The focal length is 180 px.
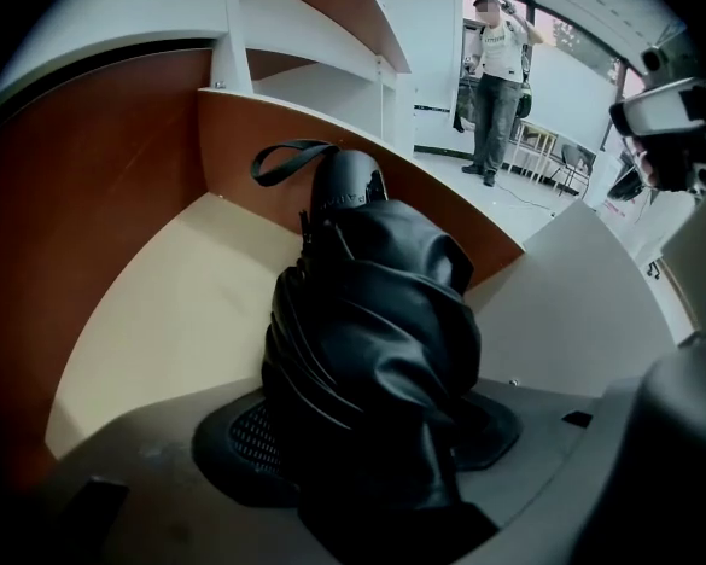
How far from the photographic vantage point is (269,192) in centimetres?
12.2

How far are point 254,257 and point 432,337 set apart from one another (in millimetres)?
132

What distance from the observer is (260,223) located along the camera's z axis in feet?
0.463

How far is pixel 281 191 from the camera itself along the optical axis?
118mm

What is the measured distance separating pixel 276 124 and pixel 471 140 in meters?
2.670

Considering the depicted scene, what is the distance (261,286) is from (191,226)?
0.292 ft

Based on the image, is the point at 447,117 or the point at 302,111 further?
the point at 447,117

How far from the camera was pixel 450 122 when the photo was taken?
146.2 cm

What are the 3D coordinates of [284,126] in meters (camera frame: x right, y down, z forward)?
(-0.042, -0.095, 0.086)

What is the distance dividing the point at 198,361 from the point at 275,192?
12.9 centimetres

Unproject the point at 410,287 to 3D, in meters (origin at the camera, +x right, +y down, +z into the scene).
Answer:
(0.028, 0.003, 0.084)

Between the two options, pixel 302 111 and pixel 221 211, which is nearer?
pixel 302 111

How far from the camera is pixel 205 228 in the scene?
0.126m

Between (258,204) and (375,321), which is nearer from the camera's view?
(375,321)

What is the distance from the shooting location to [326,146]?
0.103 meters

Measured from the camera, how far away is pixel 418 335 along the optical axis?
0.083m

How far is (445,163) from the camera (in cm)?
155.4
